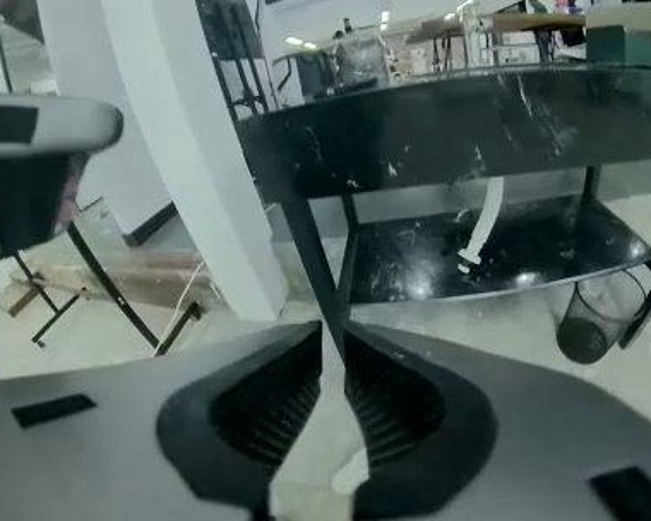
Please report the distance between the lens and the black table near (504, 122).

I'd say 269 mm.

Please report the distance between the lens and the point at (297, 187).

I'd say 400 mm.

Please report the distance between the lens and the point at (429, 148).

I'd say 317 mm.

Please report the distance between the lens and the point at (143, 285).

I'd say 1274 mm.

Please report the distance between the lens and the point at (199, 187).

I'd say 812 mm.

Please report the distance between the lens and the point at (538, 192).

I'd say 810 mm.

